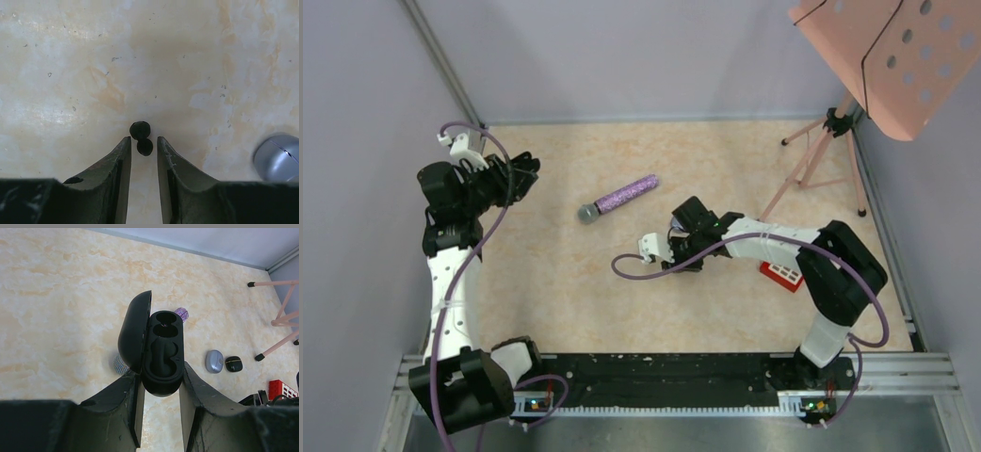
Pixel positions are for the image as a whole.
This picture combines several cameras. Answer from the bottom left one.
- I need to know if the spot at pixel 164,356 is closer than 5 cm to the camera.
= No.
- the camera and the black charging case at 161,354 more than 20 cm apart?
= No.
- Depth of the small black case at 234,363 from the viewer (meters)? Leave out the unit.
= 0.540
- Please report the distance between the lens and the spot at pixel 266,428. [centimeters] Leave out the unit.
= 3.1
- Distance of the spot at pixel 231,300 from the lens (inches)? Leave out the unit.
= 26.6
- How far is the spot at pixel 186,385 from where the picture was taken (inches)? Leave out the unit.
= 3.8
